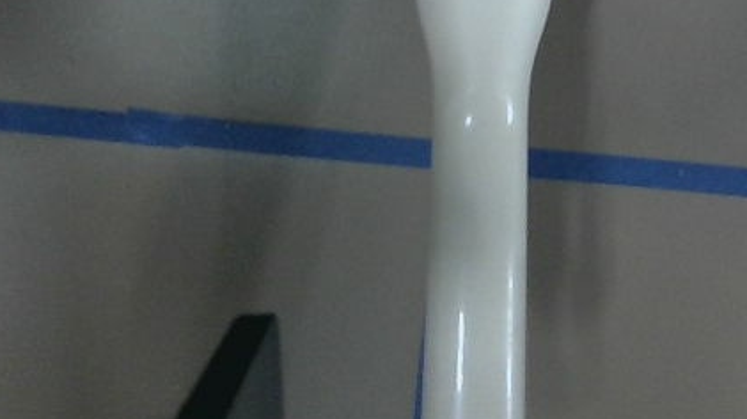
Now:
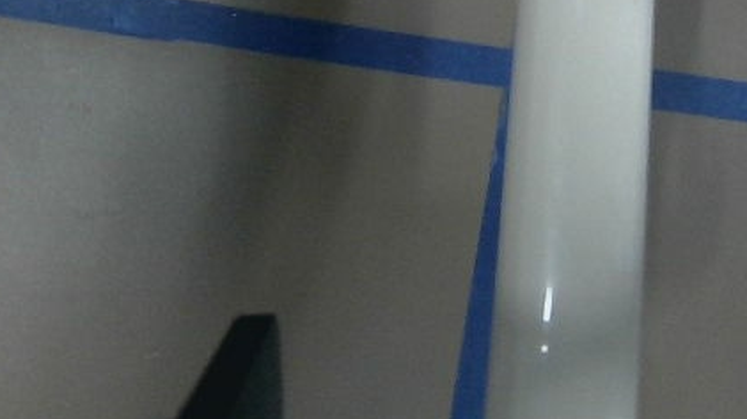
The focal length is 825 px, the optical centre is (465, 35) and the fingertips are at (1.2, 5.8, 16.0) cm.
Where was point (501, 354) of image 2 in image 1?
[429, 385]
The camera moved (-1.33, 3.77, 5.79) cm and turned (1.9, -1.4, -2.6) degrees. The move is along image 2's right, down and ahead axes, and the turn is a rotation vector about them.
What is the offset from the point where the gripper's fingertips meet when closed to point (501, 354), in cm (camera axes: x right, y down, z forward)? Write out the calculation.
Same point in image 1: (429, 385)
Lens distortion: small
Corrected for the turn = (429, 385) rotated by (-1.9, 1.4, 2.6) degrees = (432, 416)
Parallax in x = 432 − 501 = -69 px
Pixels from centre = 432 − 465 = -33 px
Depth = (focal length × move right − pixels from centre × move ahead) ÷ parallax = (825 × (-1.33) − (-33) × 5.79) ÷ (-69) = (-1097.25 − (-191.07)) ÷ (-69) = -906.18 ÷ (-69) = 13.1 cm
Right of the camera = (x − centre x) × depth ÷ focal length = (501 − 465) × 13.1 ÷ 825 = 0.6 cm
Down from the camera = (y − centre y) × depth ÷ focal length = (354 − 35) × 13.1 ÷ 825 = 5.1 cm
Offset = (right, down, depth) − fingertips = (0.6, 5.1, 13.1) − (1.2, 5.8, 16.0) = (-0.6, -0.7, -2.9) cm
Between the fingers? maybe
